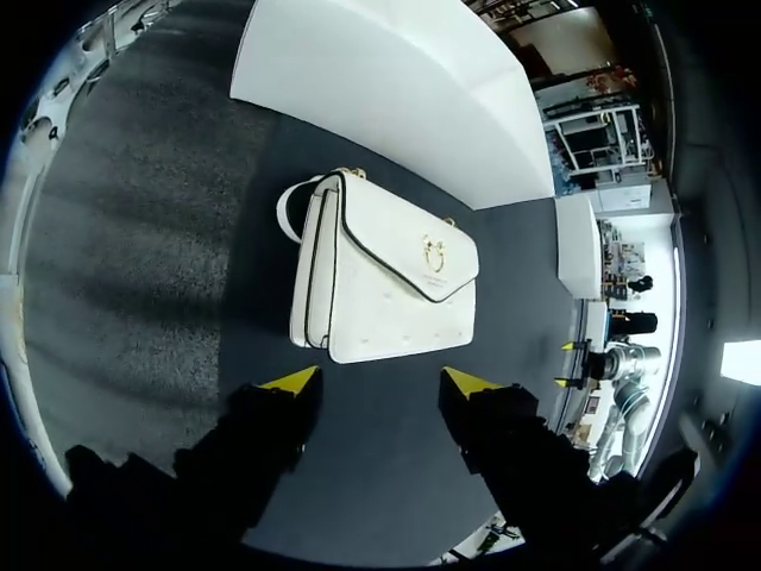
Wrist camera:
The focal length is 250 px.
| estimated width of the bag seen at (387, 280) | 12.9 cm |
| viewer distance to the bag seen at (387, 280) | 18.7 cm |
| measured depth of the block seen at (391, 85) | 15.9 cm |
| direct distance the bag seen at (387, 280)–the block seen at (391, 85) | 16.2 cm |
